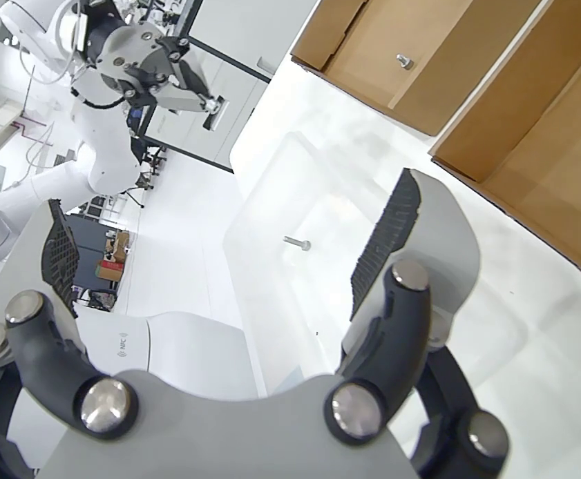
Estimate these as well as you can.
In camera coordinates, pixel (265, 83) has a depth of 109.8 centimeters.
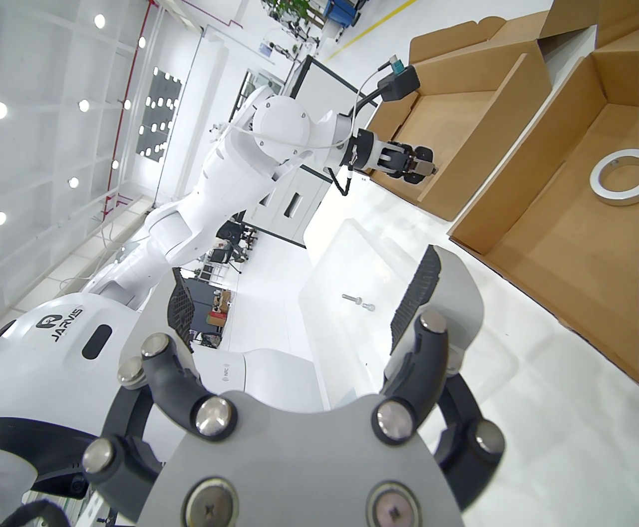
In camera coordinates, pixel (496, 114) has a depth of 27.2 centimeters.
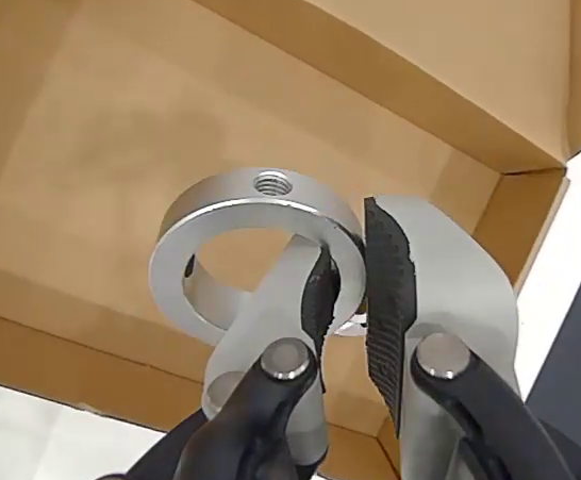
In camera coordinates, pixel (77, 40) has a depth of 29.4 centimeters.
